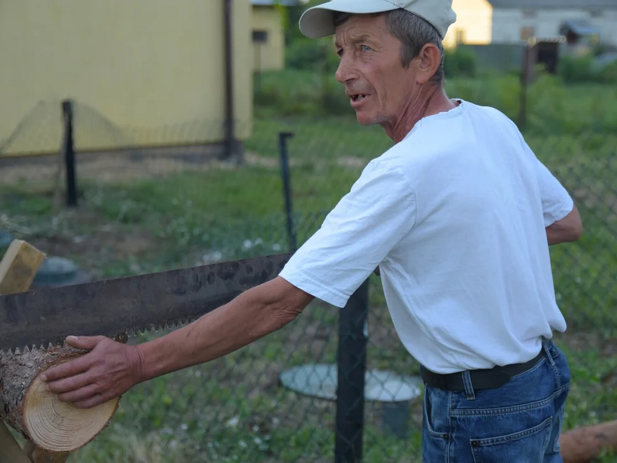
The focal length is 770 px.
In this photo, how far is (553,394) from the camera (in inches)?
87.1

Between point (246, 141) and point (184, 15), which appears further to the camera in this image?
point (246, 141)

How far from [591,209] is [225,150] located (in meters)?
7.32

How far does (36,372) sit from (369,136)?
13.3 m

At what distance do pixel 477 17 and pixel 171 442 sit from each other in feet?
158

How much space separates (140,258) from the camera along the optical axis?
287 inches

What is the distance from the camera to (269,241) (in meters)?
5.67

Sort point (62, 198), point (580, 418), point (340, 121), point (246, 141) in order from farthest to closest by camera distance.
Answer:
1. point (340, 121)
2. point (246, 141)
3. point (62, 198)
4. point (580, 418)

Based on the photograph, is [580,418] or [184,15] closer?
[580,418]

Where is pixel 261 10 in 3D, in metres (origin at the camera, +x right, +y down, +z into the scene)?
(-2.10, -9.81, 34.28)

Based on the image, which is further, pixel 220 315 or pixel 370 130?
pixel 370 130

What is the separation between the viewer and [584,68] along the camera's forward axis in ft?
106

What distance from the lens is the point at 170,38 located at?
39.7ft

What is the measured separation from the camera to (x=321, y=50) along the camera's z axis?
31484mm

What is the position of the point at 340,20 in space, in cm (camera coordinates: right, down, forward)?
(9, -59, 216)

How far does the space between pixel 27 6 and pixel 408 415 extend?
8.77m

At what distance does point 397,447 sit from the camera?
12.3 ft

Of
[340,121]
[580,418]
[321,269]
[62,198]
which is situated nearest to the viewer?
[321,269]

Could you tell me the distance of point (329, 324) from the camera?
5.48m

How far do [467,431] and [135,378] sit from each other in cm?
89

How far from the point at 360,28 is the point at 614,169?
9.11 metres

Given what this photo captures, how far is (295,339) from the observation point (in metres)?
5.29

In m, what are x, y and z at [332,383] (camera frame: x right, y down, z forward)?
(0.14, 0.87, 4.44)
